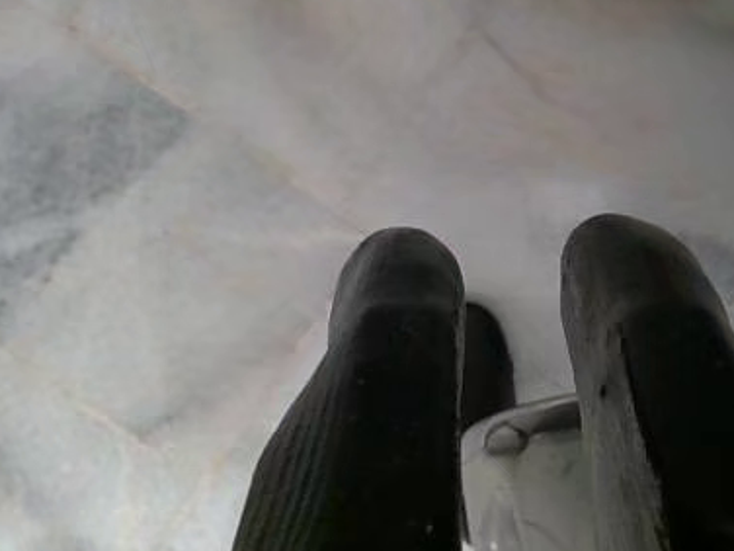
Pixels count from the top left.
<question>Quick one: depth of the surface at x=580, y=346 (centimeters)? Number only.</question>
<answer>9.0</answer>
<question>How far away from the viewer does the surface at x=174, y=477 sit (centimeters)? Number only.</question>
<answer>69.0</answer>
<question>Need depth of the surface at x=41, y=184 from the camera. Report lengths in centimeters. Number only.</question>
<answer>69.1</answer>
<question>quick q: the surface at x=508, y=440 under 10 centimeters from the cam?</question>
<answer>no</answer>
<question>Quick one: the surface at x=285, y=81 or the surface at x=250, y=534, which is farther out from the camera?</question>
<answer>surface at x=285, y=81</answer>
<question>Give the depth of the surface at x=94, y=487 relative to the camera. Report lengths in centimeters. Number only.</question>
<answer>69.9</answer>
